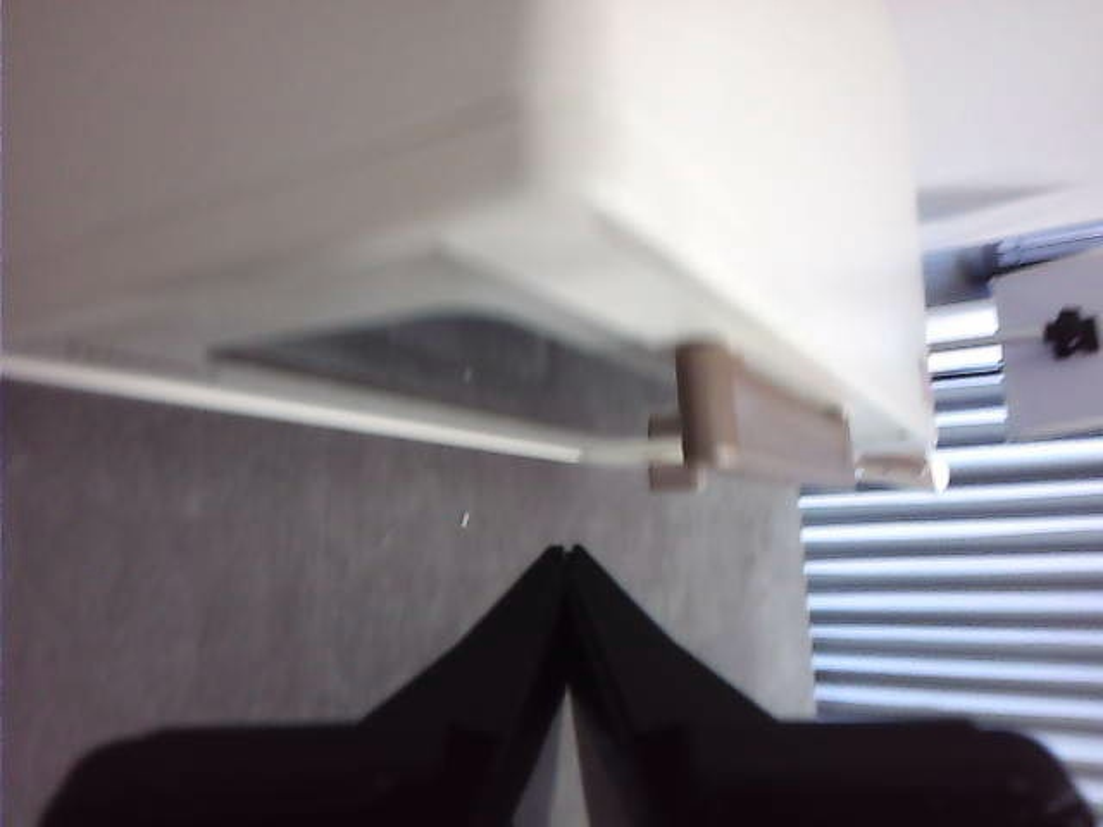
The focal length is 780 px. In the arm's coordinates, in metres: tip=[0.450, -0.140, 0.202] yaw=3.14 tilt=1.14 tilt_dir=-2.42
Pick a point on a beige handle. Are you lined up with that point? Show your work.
Beige handle: pixel (759, 428)
Where the gripper would land if lowered vertically: (0, 625)
Gap right in the picture ≈ 0.073 m
Gap up in the picture ≈ 0.044 m
Picture right, in the arm's axes = (cos(yaw), sin(yaw)) = (cos(3.14), sin(3.14)) = (-1.000, 0.002)
Picture up, in the arm's axes = (-sin(yaw), cos(yaw)) = (-0.002, -1.000)
Move = gap right * picture right + gap up * picture up = 0.073 * (-1.000, 0.002) + 0.044 * (-0.002, -1.000) = (-0.073, -0.044) m
Goal = tip + move = (0.450, -0.140) + (-0.073, -0.044) = (0.377, -0.184) m
Distance to move = sqrt((-0.073)^2 + (-0.044)^2) = 0.085 m
Lined up (within 0.02 m)? 0.085 >= 0.02, so no
